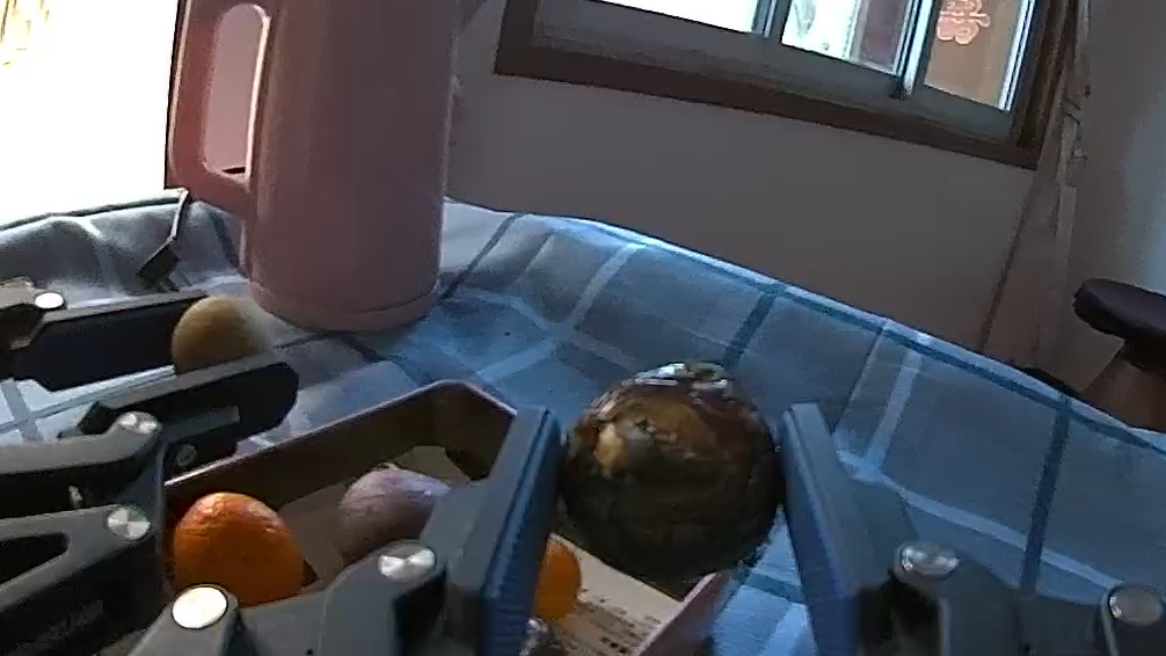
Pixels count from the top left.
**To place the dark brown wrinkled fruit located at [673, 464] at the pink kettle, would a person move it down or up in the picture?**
up

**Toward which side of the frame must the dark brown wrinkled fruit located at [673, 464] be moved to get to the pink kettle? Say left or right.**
left

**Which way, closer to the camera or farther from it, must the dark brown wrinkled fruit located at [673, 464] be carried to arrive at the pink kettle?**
farther

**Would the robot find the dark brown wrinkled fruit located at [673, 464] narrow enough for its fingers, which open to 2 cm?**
no

